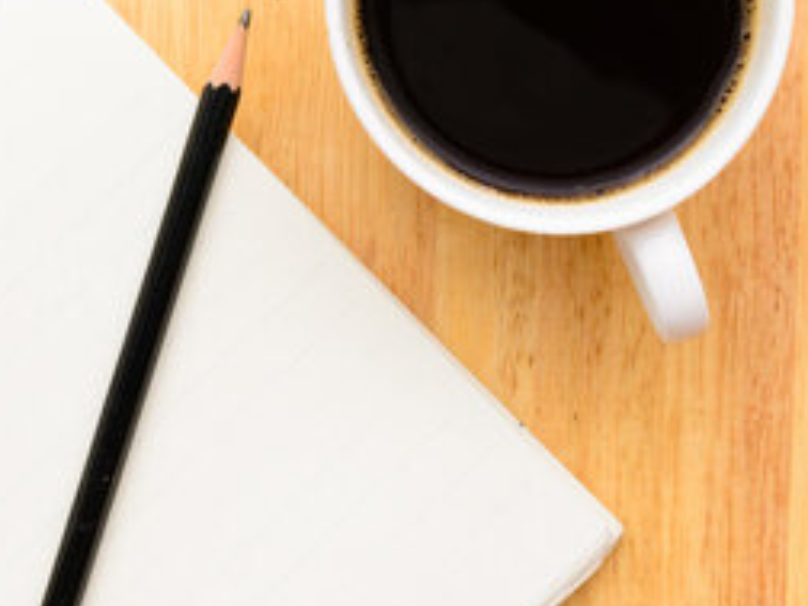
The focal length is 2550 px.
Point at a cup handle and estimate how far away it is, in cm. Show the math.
Location: (665, 277)
Opposite edges: (642, 222), (687, 335)
Apparent size = sqrt((687 - 642)**2 + (335 - 222)**2) = 122 px
Actual size ~ 2.2 cm
Distance from the camera = focal length * actual size / apparent size = 2550 * 2.2 / 122 = 46.0 cm
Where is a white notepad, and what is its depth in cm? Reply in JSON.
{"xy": [238, 447], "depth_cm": 50.6}
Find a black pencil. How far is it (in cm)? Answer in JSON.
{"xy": [110, 440], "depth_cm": 50.0}
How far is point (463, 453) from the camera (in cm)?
50.6
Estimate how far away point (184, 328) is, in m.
0.51
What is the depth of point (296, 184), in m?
0.51
